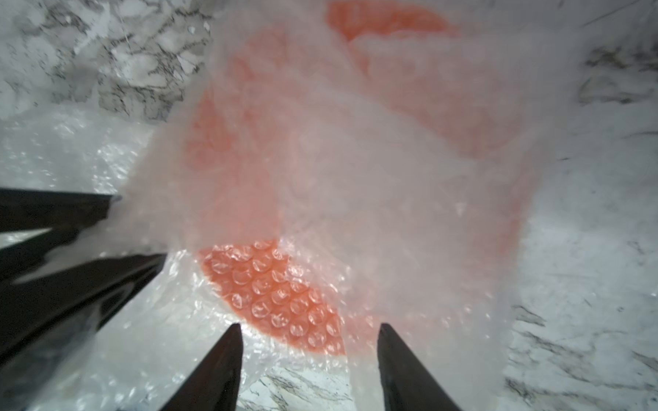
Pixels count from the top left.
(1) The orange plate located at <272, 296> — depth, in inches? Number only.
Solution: 6.2
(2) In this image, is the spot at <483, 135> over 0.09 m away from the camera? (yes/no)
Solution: yes
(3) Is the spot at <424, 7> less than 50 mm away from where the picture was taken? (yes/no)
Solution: no
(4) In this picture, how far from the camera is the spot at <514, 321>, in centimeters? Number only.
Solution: 15.1
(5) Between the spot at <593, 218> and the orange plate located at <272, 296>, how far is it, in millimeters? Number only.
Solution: 170
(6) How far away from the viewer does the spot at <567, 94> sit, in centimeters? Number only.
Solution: 11.2
